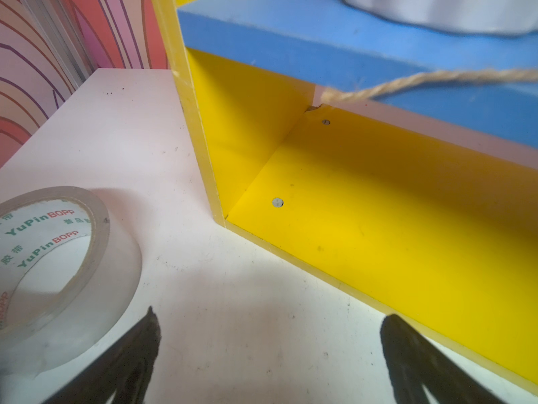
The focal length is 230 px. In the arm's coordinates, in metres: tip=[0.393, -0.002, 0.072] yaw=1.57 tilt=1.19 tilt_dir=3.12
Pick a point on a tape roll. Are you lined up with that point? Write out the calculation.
Tape roll: pixel (44, 261)
Spot straight below the gripper: (265, 353)
Offset right in the picture ≈ -0.170 m
Offset up in the picture ≈ 0.056 m
Picture right, in the arm's axes = (cos(yaw), sin(yaw)) = (cos(1.57), sin(1.57)) = (0.001, 1.000)
Picture up, in the arm's axes = (-sin(yaw), cos(yaw)) = (-1.000, 0.001)
Move = offset right × picture right + offset up × picture up = -0.170 × (0.001, 1.000) + 0.056 × (-1.000, 0.001) = (-0.056, -0.170) m
New position = tip + move = (0.393, -0.002) + (-0.056, -0.170) = (0.337, -0.172) m
Distance to move = √((-0.056)² + (-0.170)²) = 0.179 m
Lined up (within 0.02 m)? 0.179 ≥ 0.02, so no
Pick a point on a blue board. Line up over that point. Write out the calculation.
Blue board: pixel (322, 42)
Spot straight below the gripper: (265, 353)
Offset right in the picture ≈ 0.013 m
Offset up in the picture ≈ 0.054 m
Picture right, in the arm's axes = (cos(yaw), sin(yaw)) = (cos(1.57), sin(1.57)) = (0.001, 1.000)
Picture up, in the arm's axes = (-sin(yaw), cos(yaw)) = (-1.000, 0.001)
Move = offset right × picture right + offset up × picture up = 0.013 × (0.001, 1.000) + 0.054 × (-1.000, 0.001) = (-0.054, 0.013) m
New position = tip + move = (0.393, -0.002) + (-0.054, 0.013) = (0.339, 0.011) m
Distance to move = √((-0.054)² + 0.013²) = 0.056 m
Already lined up (within 0.02 m)? 0.056 ≥ 0.02, so no
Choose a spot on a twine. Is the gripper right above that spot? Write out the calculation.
Twine: pixel (486, 76)
Spot straight below the gripper: (265, 353)
Offset right in the picture ≈ 0.052 m
Offset up in the picture ≈ 0.034 m
Picture right, in the arm's axes = (cos(yaw), sin(yaw)) = (cos(1.57), sin(1.57)) = (0.001, 1.000)
Picture up, in the arm's axes = (-sin(yaw), cos(yaw)) = (-1.000, 0.001)
Move = offset right × picture right + offset up × picture up = 0.052 × (0.001, 1.000) + 0.034 × (-1.000, 0.001) = (-0.034, 0.052) m
New position = tip + move = (0.393, -0.002) + (-0.034, 0.052) = (0.359, 0.050) m
Distance to move = √((-0.034)² + 0.052²) = 0.062 m
Lined up (within 0.02 m)? 0.062 ≥ 0.02, so no
